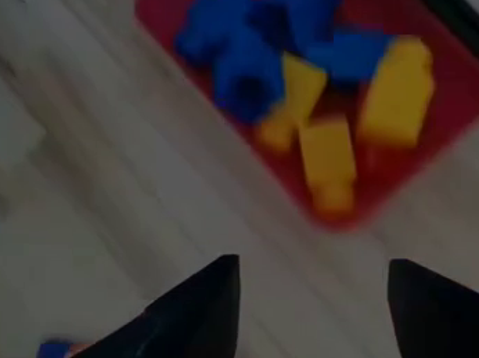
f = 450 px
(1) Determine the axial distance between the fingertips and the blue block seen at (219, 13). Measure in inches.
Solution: approx. 8.5 inches
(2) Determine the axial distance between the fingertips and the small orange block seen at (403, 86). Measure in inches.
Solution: approx. 6.1 inches
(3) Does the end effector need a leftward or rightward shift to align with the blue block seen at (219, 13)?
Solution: left
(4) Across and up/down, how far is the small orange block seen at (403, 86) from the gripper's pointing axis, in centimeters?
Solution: right by 5.8 centimeters and up by 2.6 centimeters
